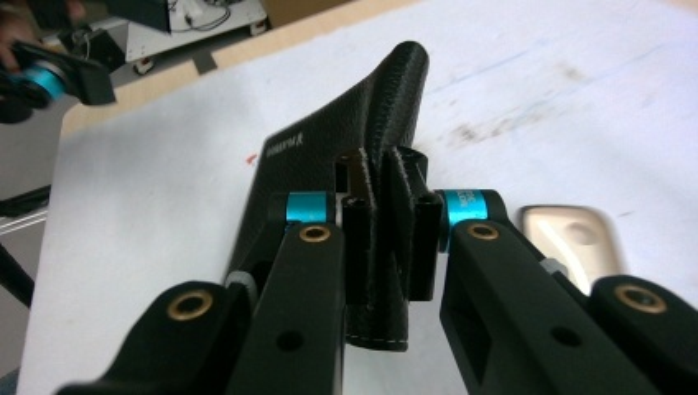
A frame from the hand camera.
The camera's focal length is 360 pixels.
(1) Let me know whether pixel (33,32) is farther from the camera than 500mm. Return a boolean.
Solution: false
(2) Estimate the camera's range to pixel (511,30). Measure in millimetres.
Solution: 302
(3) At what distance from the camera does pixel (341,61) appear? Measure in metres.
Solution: 0.311
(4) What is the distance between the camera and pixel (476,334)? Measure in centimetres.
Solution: 7.1
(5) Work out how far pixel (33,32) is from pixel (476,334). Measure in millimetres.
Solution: 267
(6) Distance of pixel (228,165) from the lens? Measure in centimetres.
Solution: 25.0
